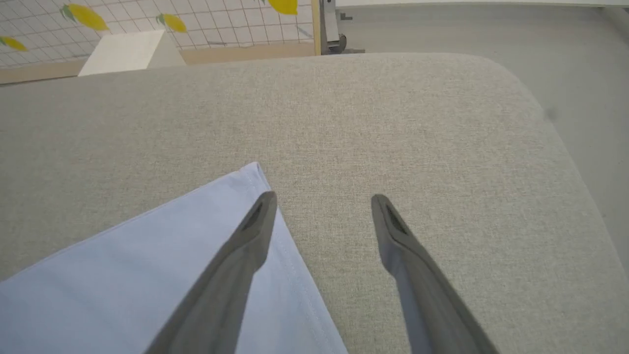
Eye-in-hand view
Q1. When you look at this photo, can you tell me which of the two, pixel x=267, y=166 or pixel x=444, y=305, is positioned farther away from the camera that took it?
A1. pixel x=267, y=166

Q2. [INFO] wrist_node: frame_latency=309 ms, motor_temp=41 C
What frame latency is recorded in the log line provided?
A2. The recorded frame latency is 309 ms.

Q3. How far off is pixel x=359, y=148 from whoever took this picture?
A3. approx. 23.9 cm

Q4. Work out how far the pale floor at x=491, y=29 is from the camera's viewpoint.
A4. approx. 83.8 cm

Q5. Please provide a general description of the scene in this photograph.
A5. The photograph looks down past two dark gripper fingers at a broad greyish-beige surface with rounded corners. Part of a pale bluish-white cloth lies at the lower left. Along the top edge there are a white wire grid, yellow lemon-like shapes and a plain pale area to the right.

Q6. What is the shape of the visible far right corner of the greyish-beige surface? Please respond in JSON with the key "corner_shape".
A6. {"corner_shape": "rounded"}

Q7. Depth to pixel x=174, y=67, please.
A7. approx. 32.4 cm

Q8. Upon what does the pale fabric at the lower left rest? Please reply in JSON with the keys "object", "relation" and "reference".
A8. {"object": "pale bluish-white cloth", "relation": "on", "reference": "greyish-beige surface"}

